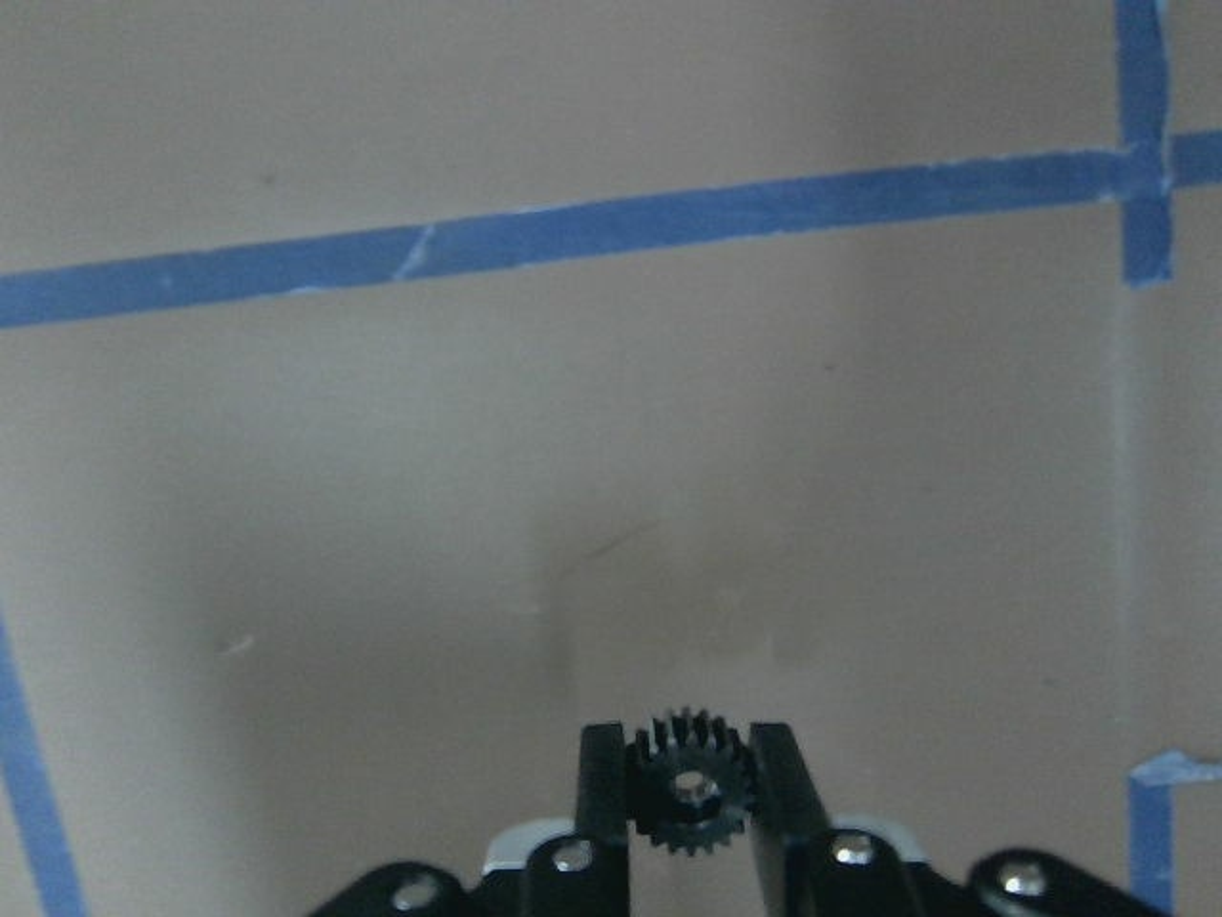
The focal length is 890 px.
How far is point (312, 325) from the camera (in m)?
0.171
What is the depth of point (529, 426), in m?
0.175
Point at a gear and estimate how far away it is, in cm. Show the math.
Pixel: (690, 765)
Endpoints: (630, 785), (752, 778)
Apparent size = √((752 − 630)² + (785 − 778)²) = 122 px
Actual size ≈ 1.9 cm
Depth = focal length × actual size ÷ apparent size = 890 × 1.9 ÷ 122 = 13.9 cm
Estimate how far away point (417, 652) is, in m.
0.184
